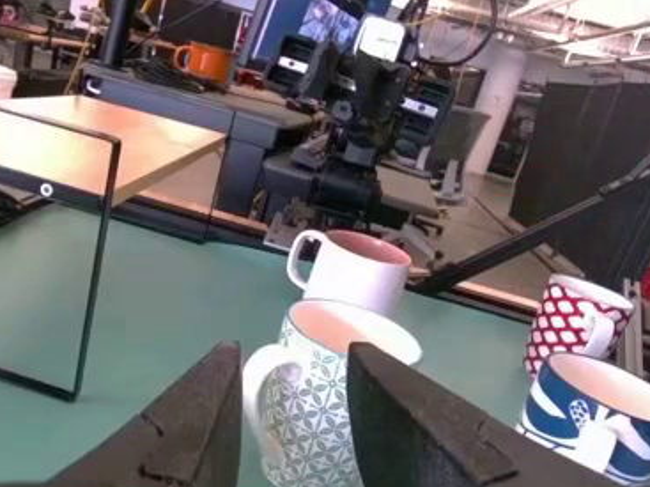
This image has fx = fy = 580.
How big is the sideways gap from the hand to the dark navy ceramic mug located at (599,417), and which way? right 0.199m
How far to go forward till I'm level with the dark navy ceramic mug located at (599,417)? 0.189m
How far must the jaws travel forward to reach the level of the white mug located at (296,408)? 0.186m
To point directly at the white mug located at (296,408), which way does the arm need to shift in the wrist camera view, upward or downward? down
